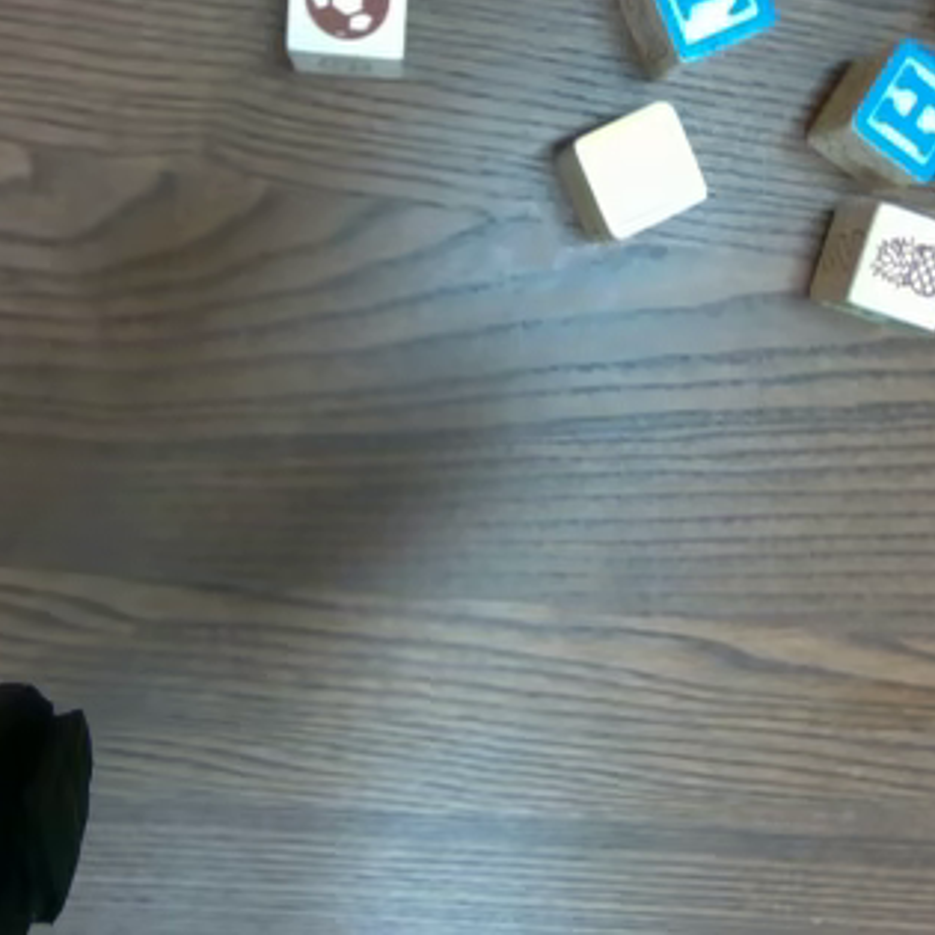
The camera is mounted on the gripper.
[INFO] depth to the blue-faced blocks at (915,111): 0.274m
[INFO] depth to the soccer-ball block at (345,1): 0.248m
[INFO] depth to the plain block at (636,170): 0.264m
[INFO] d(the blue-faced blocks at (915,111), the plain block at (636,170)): 0.084m
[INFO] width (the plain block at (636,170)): 0.038m
